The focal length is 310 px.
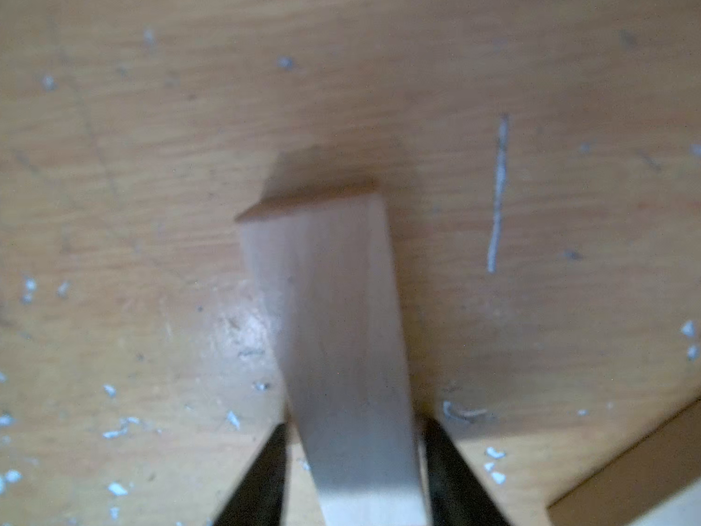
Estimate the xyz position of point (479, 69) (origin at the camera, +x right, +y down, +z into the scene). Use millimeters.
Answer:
(25, -35, 60)

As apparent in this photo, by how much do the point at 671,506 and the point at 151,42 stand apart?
16.4cm

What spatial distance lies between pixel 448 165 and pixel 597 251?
0.04 m

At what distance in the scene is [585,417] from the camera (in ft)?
0.29

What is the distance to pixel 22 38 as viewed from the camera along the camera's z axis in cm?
6.2

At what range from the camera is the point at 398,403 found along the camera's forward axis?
0.07 m

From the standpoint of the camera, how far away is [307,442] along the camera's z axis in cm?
7.7

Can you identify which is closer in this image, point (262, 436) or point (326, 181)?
point (326, 181)

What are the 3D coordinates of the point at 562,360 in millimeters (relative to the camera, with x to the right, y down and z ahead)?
(56, 24, 83)

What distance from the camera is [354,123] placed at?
65 mm

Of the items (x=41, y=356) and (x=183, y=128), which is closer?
(x=183, y=128)

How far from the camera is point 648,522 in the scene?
0.287 feet

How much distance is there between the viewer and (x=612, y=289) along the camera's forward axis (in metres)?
0.08

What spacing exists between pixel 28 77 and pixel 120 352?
0.06 m

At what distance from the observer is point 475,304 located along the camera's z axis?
0.08 meters

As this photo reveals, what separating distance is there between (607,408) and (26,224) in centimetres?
15.9
